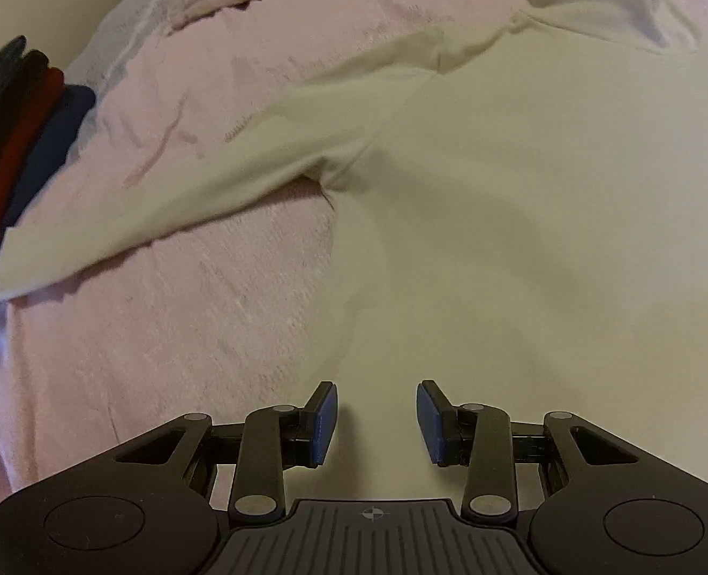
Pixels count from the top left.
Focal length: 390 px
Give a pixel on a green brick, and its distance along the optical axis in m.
Not in this picture

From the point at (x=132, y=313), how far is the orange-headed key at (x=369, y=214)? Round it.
No orange-headed key in view

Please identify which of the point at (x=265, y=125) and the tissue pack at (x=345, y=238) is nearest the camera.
Not visible

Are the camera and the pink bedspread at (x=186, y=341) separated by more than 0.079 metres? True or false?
True

